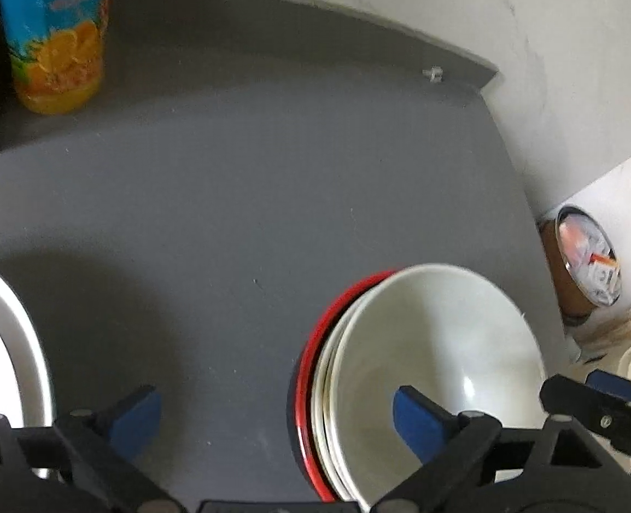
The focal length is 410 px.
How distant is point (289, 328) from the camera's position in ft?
0.952

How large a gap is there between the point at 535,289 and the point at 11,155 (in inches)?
21.19

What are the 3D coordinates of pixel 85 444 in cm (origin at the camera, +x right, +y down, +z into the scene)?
(-4.9, 4.0, 7.0)

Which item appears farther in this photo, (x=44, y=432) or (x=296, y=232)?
(x=296, y=232)

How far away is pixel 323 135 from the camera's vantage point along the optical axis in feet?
1.246

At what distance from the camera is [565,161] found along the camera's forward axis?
76.6 cm

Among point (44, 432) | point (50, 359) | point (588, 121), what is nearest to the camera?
point (44, 432)

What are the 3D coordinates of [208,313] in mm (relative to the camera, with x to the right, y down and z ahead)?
(-73, 39, 272)

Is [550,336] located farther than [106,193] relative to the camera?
Yes

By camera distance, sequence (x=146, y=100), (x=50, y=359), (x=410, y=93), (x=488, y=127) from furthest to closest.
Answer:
(x=488, y=127) → (x=410, y=93) → (x=146, y=100) → (x=50, y=359)

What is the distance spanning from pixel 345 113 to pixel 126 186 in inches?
9.16

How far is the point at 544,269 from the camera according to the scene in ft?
1.448

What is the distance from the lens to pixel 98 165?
283mm

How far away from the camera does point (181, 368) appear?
0.250m

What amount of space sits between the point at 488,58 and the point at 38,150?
56.8cm

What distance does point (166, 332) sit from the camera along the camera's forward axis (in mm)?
255

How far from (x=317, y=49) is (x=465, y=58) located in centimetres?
21.1

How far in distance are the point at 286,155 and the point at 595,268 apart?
69.9 centimetres

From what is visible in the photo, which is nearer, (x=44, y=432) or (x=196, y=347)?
(x=44, y=432)

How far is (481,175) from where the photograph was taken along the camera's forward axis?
1.506 feet

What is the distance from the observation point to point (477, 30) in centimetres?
45.7

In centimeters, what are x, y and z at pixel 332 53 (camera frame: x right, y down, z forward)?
(2.4, -24.2, 44.4)
